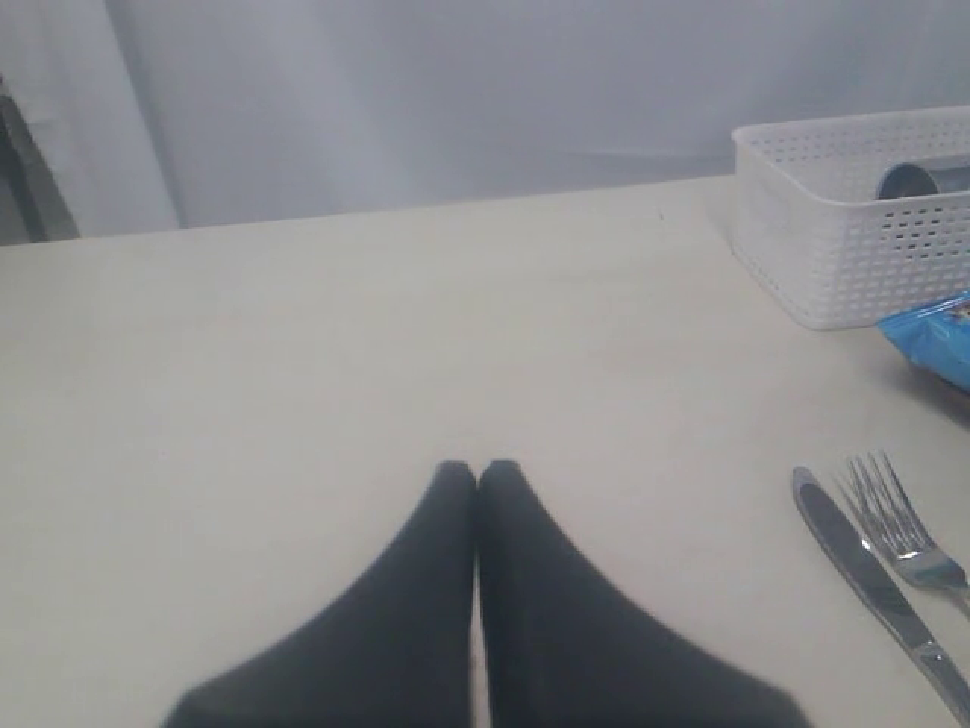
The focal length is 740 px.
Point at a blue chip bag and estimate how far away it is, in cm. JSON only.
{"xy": [931, 334], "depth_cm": 38.8}
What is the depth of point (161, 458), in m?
0.418
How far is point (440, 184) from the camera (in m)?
0.837
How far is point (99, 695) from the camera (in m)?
0.304
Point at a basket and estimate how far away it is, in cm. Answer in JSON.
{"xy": [846, 258], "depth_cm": 44.2}
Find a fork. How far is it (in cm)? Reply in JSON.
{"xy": [876, 499], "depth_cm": 35.1}
